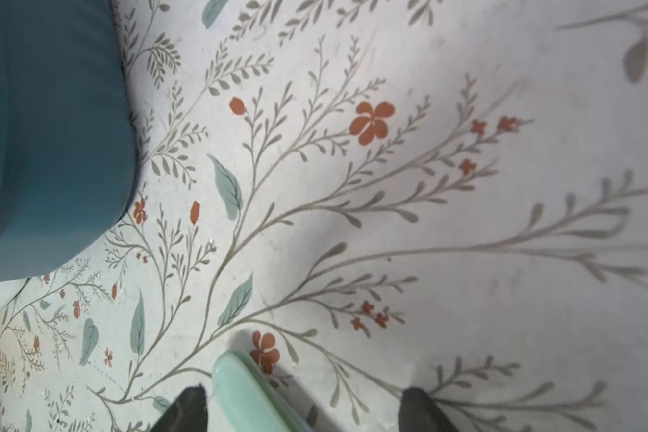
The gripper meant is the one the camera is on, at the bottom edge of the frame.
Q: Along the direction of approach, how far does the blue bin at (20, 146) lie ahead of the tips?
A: 63 mm
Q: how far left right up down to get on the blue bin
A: left: 111 mm and up: 55 mm
